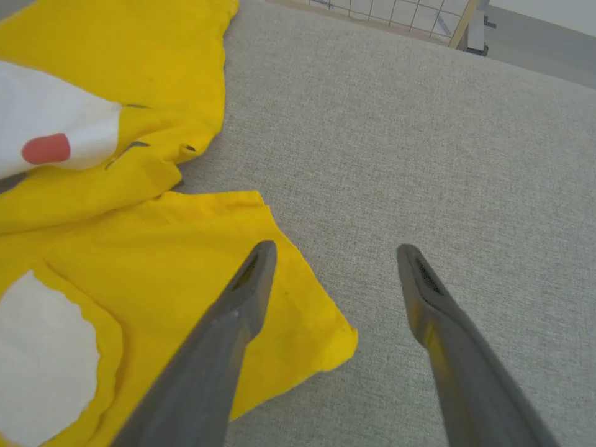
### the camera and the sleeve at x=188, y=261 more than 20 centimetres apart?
no

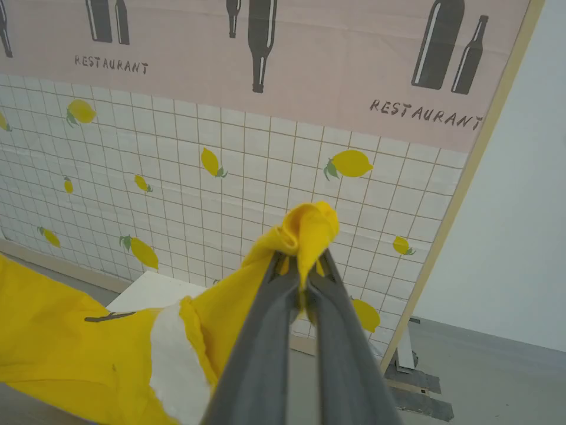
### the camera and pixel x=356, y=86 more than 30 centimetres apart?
yes

